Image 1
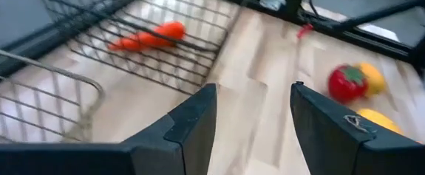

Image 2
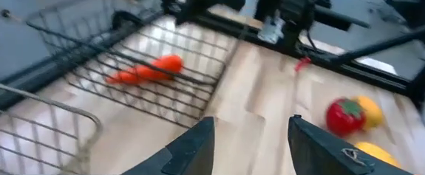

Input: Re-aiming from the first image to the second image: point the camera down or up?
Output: Up
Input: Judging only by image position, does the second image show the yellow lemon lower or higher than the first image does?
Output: Lower
